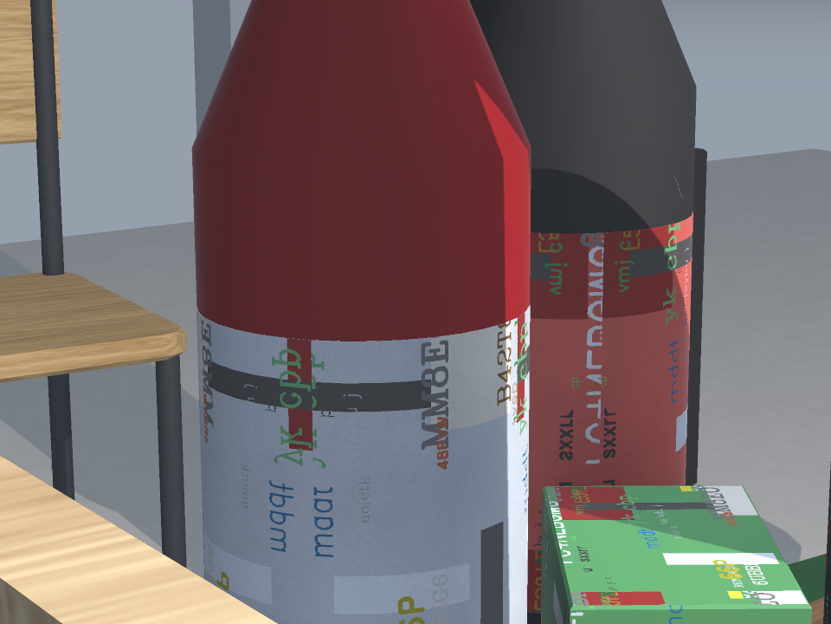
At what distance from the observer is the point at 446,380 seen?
401 mm

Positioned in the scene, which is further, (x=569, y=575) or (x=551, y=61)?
(x=551, y=61)

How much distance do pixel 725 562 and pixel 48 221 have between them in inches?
81.11

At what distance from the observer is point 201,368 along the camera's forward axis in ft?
1.387

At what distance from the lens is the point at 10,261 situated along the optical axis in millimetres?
4906

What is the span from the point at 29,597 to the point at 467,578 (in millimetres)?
201

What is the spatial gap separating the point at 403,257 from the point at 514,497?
67 millimetres

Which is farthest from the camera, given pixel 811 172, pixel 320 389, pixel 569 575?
pixel 811 172

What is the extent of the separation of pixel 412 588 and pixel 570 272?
5.27 inches

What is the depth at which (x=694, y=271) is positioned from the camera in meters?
2.974

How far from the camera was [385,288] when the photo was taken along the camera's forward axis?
0.392 meters

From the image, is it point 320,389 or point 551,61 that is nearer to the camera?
point 320,389

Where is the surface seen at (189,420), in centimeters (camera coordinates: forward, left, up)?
(344.3, 41.4, -19.9)

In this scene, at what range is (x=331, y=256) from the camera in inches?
15.36

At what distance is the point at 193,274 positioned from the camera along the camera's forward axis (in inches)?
186.35

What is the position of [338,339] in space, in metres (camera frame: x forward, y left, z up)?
(0.394, 0.016, -0.006)

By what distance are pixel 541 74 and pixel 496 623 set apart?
0.157 m

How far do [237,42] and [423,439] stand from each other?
0.095 metres

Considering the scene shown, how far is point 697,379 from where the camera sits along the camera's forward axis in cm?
302.1

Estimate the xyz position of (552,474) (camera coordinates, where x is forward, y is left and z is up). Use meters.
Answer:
(0.526, -0.038, -0.045)

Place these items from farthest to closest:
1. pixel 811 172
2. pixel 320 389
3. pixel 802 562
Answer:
pixel 811 172
pixel 802 562
pixel 320 389

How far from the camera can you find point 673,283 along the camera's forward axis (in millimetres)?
528

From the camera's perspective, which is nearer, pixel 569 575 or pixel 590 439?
pixel 569 575
